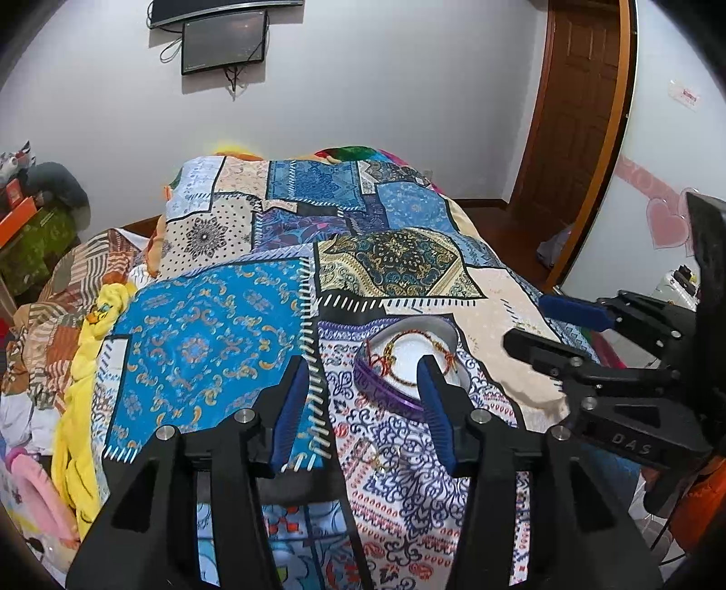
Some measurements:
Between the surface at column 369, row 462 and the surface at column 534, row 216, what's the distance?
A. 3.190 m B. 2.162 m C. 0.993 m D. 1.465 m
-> B. 2.162 m
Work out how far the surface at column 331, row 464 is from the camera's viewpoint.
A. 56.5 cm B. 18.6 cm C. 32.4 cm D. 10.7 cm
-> B. 18.6 cm
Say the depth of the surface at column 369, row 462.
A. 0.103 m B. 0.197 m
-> B. 0.197 m
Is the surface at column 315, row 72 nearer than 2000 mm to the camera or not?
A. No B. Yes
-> B. Yes
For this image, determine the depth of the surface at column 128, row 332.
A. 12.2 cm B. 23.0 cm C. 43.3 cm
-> B. 23.0 cm
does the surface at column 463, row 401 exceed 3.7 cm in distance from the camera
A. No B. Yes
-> B. Yes
